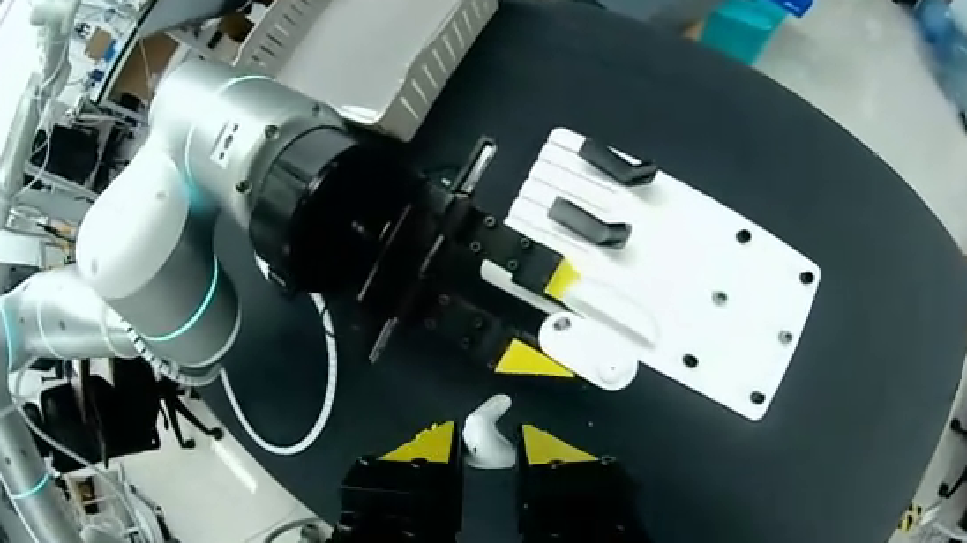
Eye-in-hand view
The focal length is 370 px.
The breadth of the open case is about 2.4 centimeters.
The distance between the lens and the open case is 16.1 centimeters.
